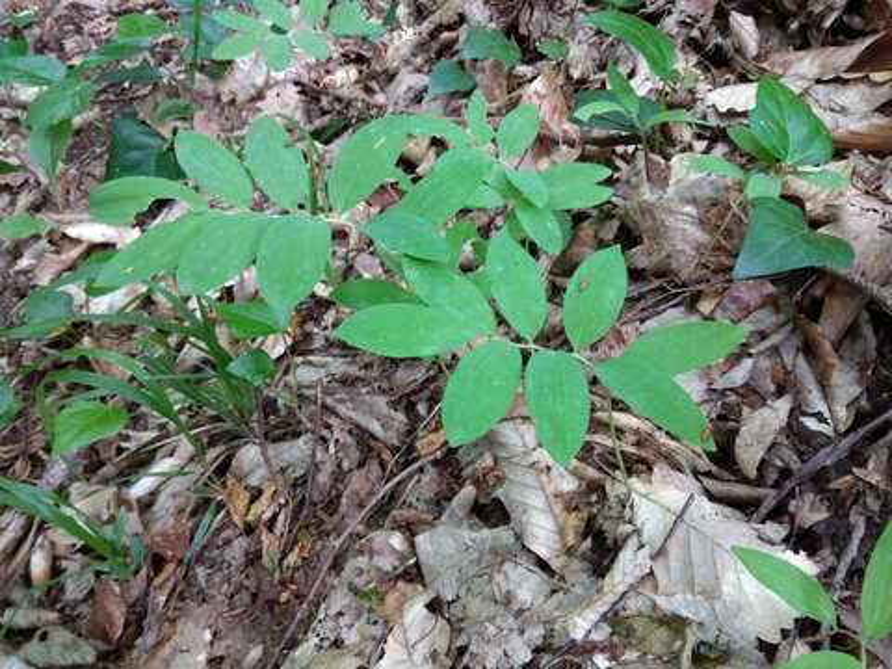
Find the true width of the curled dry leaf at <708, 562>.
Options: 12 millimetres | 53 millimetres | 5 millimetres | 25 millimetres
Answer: 53 millimetres
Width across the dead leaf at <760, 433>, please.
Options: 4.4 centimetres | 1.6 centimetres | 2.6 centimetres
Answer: 1.6 centimetres
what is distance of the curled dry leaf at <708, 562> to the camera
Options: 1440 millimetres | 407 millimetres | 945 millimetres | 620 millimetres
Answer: 407 millimetres
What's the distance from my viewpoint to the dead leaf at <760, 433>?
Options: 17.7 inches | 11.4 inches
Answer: 17.7 inches
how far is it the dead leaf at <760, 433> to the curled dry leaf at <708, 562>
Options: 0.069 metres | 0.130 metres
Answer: 0.069 metres
